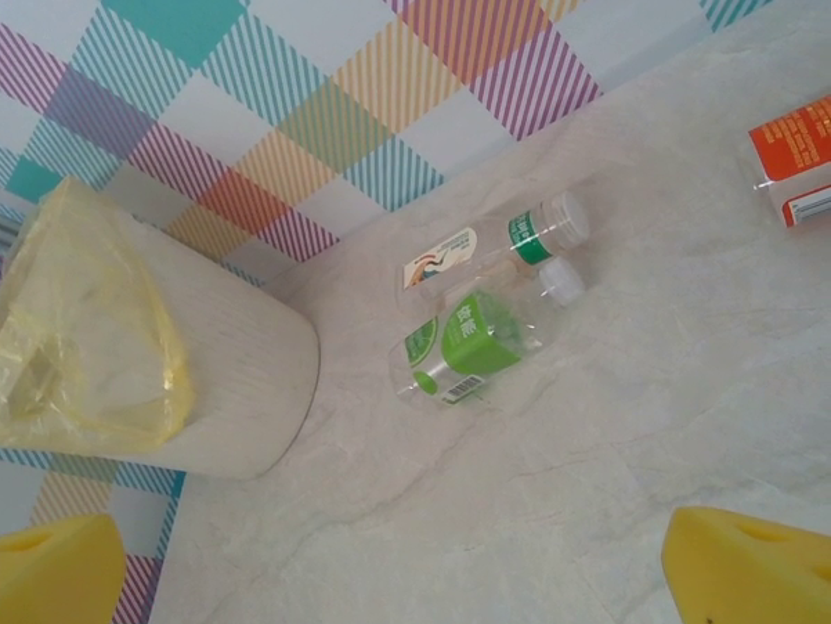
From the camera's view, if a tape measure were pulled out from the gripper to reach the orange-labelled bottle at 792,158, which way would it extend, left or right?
right

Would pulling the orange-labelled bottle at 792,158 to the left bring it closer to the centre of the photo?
yes

